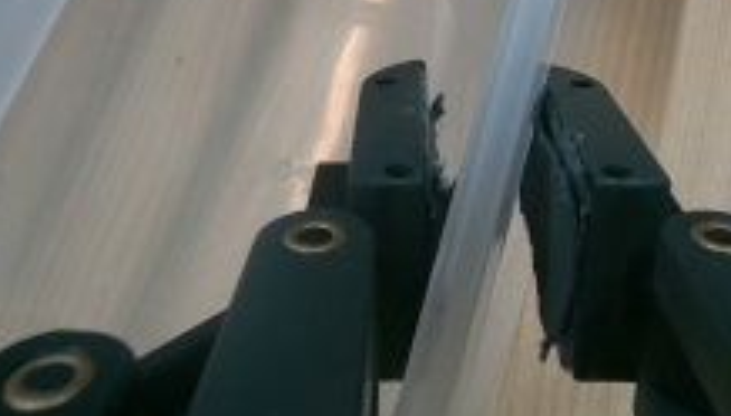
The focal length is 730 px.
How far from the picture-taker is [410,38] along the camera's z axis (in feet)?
0.669

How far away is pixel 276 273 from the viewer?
7.4cm

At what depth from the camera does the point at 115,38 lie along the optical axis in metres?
0.228

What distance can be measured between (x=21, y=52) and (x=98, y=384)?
0.199 m

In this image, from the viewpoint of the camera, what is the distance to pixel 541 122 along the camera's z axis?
97 millimetres

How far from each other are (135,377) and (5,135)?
0.606ft

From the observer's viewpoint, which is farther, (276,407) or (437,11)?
(437,11)

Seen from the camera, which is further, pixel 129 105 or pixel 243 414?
pixel 129 105

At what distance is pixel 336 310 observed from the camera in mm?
68

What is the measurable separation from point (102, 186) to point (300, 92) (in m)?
0.062

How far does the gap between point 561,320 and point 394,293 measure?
0.020 metres

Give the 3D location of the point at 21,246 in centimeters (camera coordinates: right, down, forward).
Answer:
(-9.5, 1.0, 21.3)

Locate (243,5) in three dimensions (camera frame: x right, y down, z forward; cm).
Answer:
(-3.7, -6.2, 22.1)

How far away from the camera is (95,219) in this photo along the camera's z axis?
210mm

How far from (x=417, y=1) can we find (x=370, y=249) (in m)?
0.146

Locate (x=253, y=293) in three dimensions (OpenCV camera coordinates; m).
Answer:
(-0.010, 0.008, 0.071)

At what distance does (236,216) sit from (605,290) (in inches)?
5.23

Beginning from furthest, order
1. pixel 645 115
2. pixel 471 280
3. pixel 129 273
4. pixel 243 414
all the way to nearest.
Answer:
pixel 129 273 → pixel 645 115 → pixel 471 280 → pixel 243 414

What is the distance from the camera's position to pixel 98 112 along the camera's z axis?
0.221 m

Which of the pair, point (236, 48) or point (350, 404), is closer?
point (350, 404)

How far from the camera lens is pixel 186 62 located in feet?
0.719

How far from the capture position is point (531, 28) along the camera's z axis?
0.319 ft

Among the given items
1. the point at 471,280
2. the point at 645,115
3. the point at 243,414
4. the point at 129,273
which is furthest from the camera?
the point at 129,273
